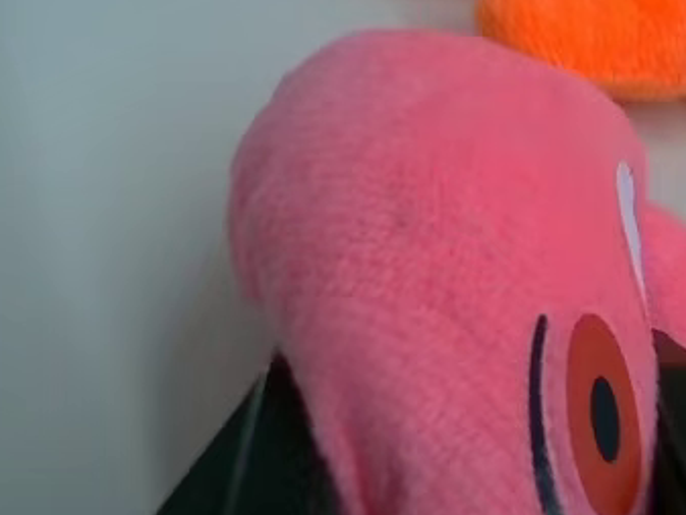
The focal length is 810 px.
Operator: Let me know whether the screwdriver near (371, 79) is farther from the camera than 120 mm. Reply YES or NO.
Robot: I don't see the screwdriver anywhere in the frame.
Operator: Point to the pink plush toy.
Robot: (459, 369)
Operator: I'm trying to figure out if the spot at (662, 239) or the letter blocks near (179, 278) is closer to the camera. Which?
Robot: I don't see any letter blocks in this image.
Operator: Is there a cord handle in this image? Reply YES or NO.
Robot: NO
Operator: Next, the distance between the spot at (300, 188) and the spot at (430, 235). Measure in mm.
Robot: About 14 mm
